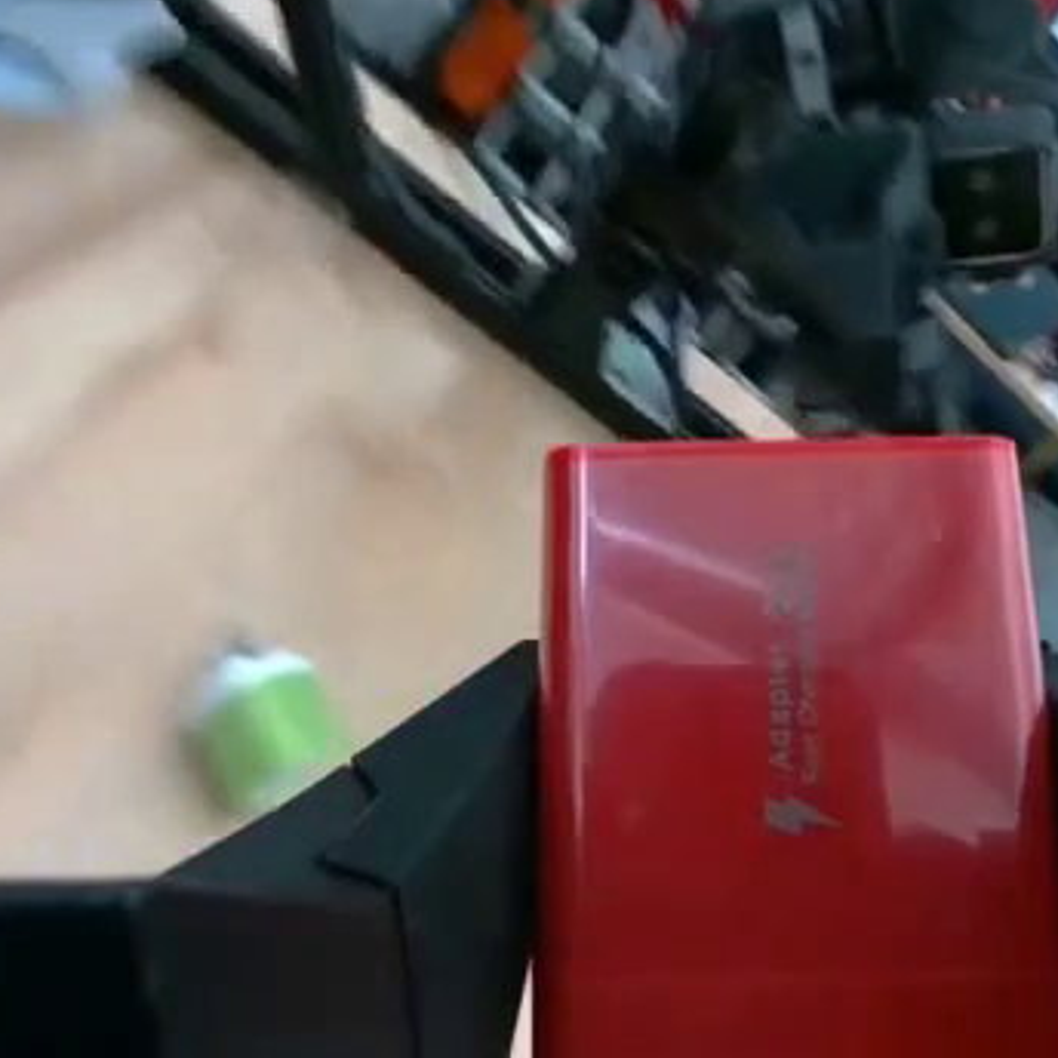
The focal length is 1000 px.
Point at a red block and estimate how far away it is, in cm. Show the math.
Pixel: (782, 718)
Endpoints: (539, 747), (1047, 747)
Size in the image = 1047 - 539 = 508 px
Actual size: about 4.3 cm
Depth = focal length * actual size / size in the image = 1000 * 4.3 / 508 = 8.5 cm
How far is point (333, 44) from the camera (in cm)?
48.0
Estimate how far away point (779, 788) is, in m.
0.082
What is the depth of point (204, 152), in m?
0.497
